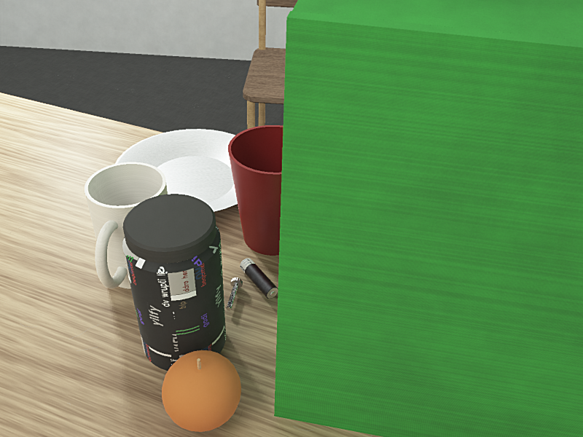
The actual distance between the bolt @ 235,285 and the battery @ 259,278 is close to 1 in.
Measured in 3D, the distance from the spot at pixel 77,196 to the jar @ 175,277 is 13 in.
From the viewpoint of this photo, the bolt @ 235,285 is 22 in away.
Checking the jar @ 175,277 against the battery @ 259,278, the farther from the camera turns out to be the battery.
